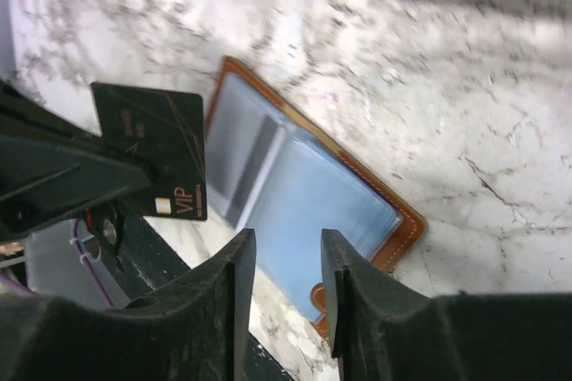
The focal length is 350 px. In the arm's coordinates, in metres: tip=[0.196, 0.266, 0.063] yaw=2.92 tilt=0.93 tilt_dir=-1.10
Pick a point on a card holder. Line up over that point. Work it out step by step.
Card holder: at (308, 190)
Spot straight below the gripper: (342, 215)
Gap right in the image ≈ -0.022 m
Gap up in the image ≈ 0.010 m
Image right, in the arm's axes = (cos(yaw), sin(yaw)) = (cos(2.92), sin(2.92)) = (-0.976, 0.220)
Image up, in the arm's axes = (-sin(yaw), cos(yaw)) = (-0.220, -0.976)
Move = gap right × image right + gap up × image up = -0.022 × (-0.976, 0.220) + 0.010 × (-0.220, -0.976) = (0.019, -0.015) m
Target = tip + move = (0.196, 0.266) + (0.019, -0.015) = (0.215, 0.251) m
Distance to move = √(0.019² + (-0.015)²) = 0.024 m
Lined up to begin with (within 0.02 m)? 0.024 ≥ 0.02, so no
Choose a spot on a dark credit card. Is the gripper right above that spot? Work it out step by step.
Dark credit card: at (160, 158)
Spot straight below the gripper: (342, 215)
Gap right in the image ≈ -0.086 m
Gap up in the image ≈ 0.029 m
Image right, in the arm's axes = (cos(yaw), sin(yaw)) = (cos(2.92), sin(2.92)) = (-0.976, 0.220)
Image up, in the arm's axes = (-sin(yaw), cos(yaw)) = (-0.220, -0.976)
Move = gap right × image right + gap up × image up = -0.086 × (-0.976, 0.220) + 0.029 × (-0.220, -0.976) = (0.078, -0.047) m
Target = tip + move = (0.196, 0.266) + (0.078, -0.047) = (0.274, 0.219) m
Distance to move = √(0.078² + (-0.047)²) = 0.091 m
Lined up (within 0.02 m)? 0.091 ≥ 0.02, so no
